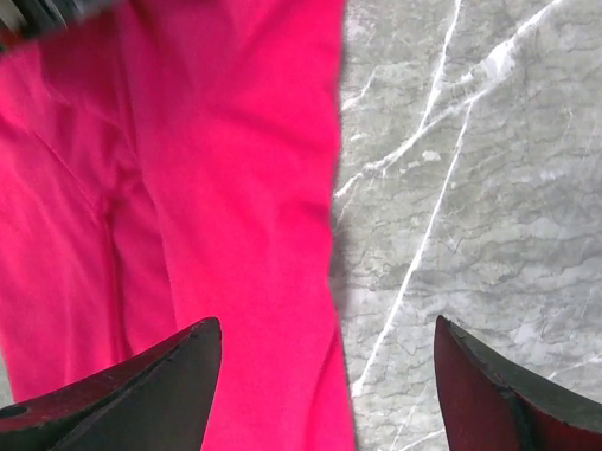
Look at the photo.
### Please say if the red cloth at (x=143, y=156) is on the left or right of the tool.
Left, as far as I can tell.

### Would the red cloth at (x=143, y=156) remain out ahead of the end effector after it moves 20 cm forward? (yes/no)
no

